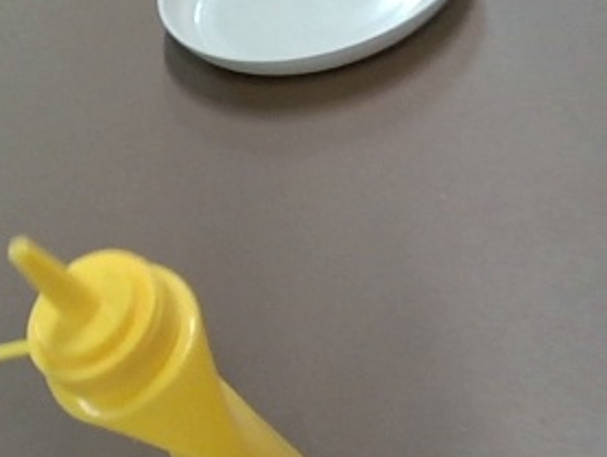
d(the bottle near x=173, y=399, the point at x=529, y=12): 34.7cm
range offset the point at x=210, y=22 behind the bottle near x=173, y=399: 31.3cm
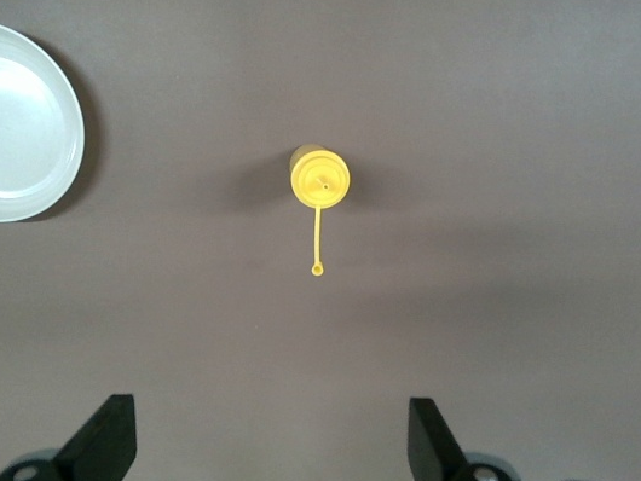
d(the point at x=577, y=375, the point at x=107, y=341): 59.2cm
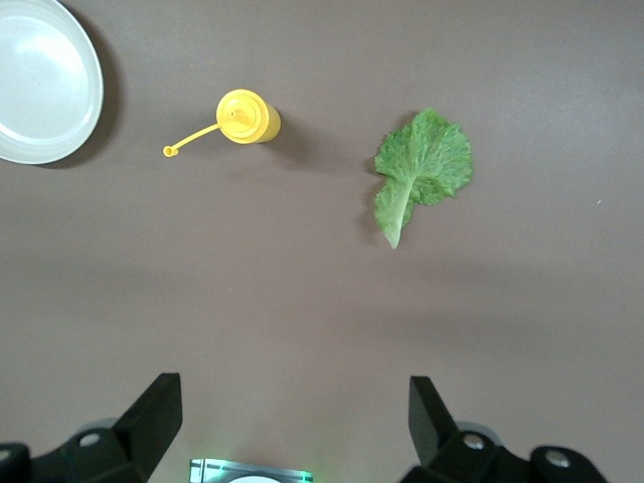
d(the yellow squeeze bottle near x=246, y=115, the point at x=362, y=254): 26.2cm
